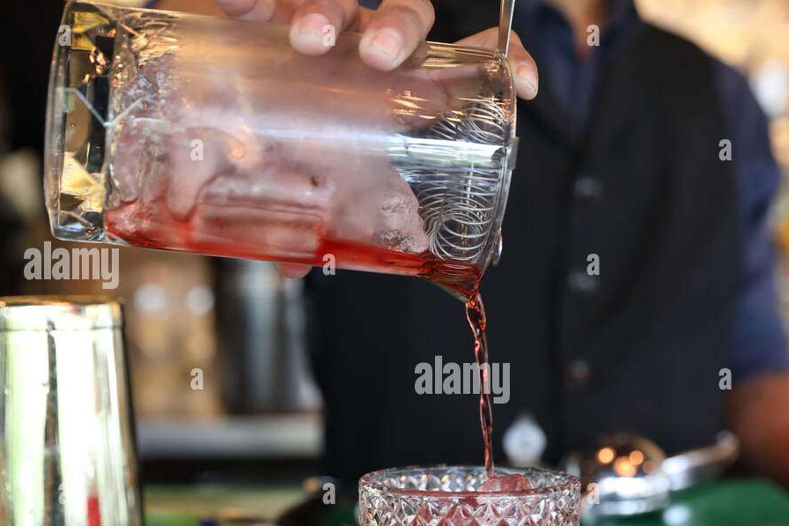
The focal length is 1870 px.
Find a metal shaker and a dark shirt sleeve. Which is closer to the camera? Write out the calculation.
Metal shaker: pixel (54, 455), depth ≈ 84.9 cm
Dark shirt sleeve: pixel (755, 233), depth ≈ 144.1 cm
Depths: 84.9 < 144.1
Closer to the camera: metal shaker
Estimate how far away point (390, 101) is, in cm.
81.1
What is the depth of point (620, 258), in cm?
134.7
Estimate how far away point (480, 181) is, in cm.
82.3
